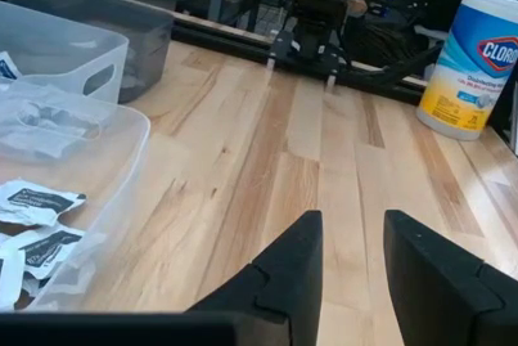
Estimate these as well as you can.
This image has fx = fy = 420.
Is the gripper to the left of the packet at (25, 205) in the image?
(1) Yes (2) No
2
Along the gripper's pointing direction, would the packet at (25, 205) lie beyond a 30 centimeters advance?
(1) No (2) Yes
1
